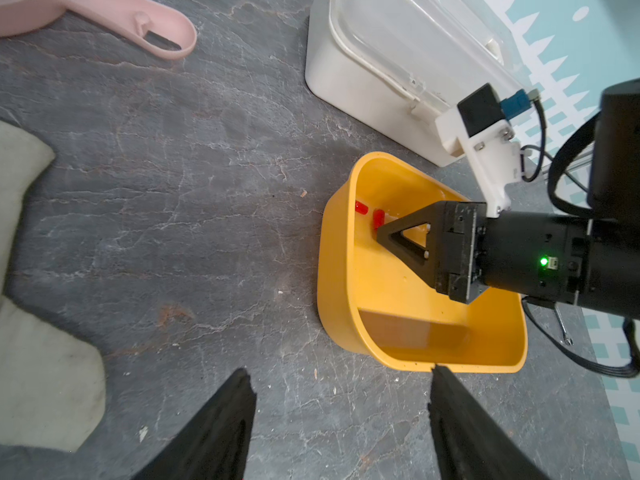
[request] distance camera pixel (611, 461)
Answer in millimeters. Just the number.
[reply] 448
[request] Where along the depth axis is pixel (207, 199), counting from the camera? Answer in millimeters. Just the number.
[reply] 207
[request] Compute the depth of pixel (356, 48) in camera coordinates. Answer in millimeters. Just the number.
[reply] 240
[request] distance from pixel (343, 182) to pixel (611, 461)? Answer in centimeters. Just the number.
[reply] 66.6
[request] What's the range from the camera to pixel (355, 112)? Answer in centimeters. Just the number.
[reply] 31.0
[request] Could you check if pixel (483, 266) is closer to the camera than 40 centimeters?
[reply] yes
